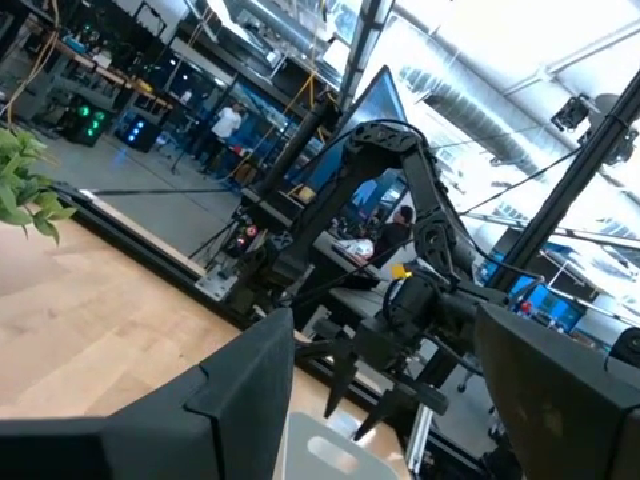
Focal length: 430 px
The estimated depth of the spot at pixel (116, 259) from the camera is 0.70 m.
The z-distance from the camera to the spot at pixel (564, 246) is 4.36 m.
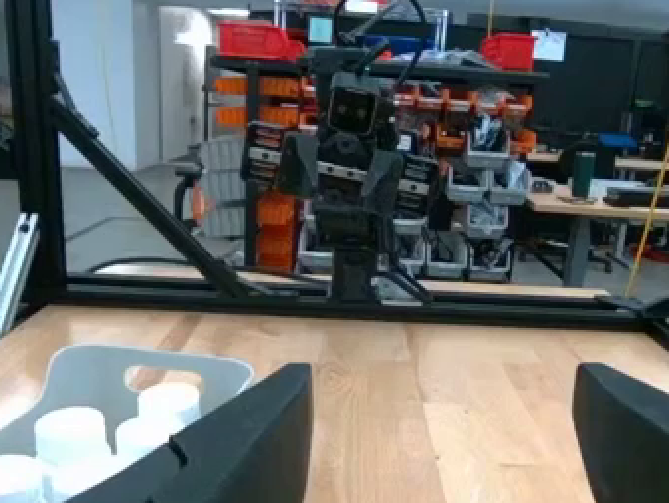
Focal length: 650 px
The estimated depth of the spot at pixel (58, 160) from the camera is 0.74 m.
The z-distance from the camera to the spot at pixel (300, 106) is 2.66 m.
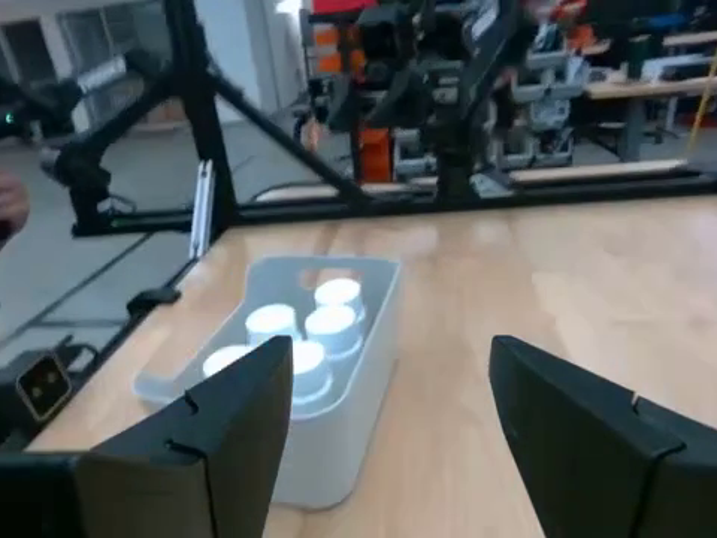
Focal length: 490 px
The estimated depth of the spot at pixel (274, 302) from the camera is 0.42 m.
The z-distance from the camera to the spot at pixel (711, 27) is 3.86 m.
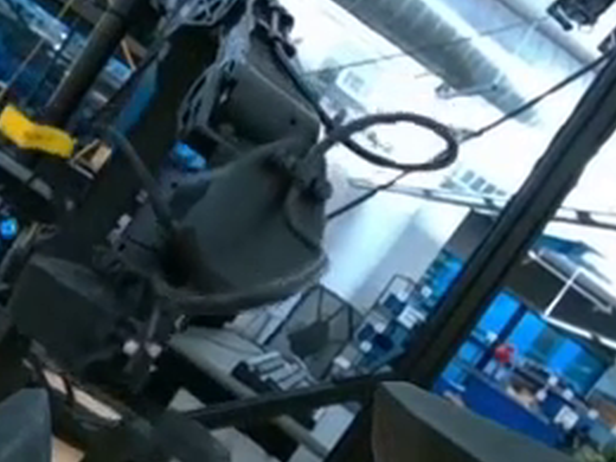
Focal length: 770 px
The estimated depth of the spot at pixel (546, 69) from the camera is 4.58 m.
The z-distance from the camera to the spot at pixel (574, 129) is 0.81 m.
